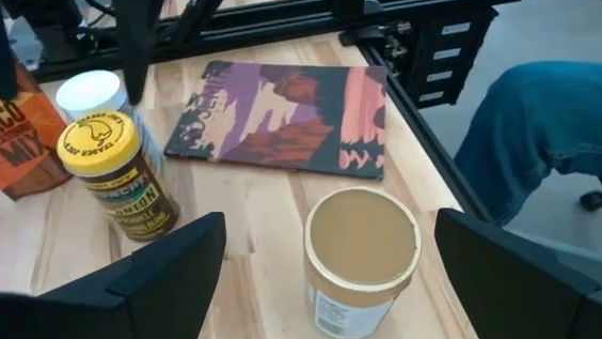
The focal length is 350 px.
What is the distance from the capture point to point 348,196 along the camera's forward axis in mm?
187

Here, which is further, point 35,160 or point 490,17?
point 490,17

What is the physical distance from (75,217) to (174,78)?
20.1 cm

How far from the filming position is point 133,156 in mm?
229

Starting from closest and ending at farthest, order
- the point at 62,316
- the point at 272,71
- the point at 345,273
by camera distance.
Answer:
the point at 62,316 < the point at 345,273 < the point at 272,71

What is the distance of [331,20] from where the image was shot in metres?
0.47

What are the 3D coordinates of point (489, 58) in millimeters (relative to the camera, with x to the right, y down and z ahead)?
(867, -511, 1575)

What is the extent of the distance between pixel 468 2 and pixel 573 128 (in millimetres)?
226

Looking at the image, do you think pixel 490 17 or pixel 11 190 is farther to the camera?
pixel 490 17

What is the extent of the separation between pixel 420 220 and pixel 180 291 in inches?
10.20

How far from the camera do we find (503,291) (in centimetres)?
7.7

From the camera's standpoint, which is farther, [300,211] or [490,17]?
[490,17]

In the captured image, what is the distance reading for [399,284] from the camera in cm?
16.0

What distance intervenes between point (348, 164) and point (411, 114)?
0.11 meters

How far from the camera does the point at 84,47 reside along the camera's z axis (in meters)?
0.42

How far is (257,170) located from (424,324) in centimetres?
19.4

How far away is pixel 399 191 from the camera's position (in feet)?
1.04

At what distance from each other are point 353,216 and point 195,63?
0.35 metres

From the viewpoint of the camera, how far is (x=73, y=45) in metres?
0.41

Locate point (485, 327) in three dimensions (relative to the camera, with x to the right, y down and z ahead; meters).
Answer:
(0.045, 0.038, 0.083)

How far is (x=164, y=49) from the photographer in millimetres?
438

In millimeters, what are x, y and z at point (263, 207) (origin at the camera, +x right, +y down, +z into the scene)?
(-34, 35, 312)

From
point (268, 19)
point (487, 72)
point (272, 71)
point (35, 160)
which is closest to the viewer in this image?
point (35, 160)
